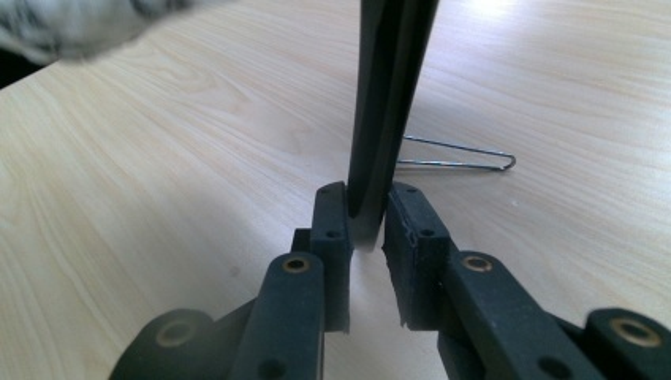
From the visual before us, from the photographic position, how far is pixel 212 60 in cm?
34.8

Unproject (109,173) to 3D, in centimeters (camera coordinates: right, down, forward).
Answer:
(-17.4, -1.3, 26.4)

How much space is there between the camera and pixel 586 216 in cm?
18.1

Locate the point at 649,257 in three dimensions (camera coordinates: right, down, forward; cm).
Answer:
(15.1, 3.2, 16.4)

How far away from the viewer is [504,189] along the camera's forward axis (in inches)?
7.88

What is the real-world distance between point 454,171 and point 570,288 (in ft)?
0.28

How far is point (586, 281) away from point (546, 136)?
0.10 metres

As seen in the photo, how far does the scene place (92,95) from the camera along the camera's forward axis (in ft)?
1.12

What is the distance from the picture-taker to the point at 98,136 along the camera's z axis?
297 mm

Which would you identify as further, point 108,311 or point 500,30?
point 500,30

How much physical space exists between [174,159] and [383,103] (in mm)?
233

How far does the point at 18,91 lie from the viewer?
0.38m

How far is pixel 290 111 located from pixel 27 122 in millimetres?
268

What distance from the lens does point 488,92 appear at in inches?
9.99

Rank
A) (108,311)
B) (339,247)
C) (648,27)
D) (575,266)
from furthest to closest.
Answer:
(648,27) → (108,311) → (575,266) → (339,247)

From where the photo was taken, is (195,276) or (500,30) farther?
(500,30)

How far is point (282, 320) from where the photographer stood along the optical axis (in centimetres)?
5.5

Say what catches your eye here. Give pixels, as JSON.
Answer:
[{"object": "bent wire", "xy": [462, 155]}]
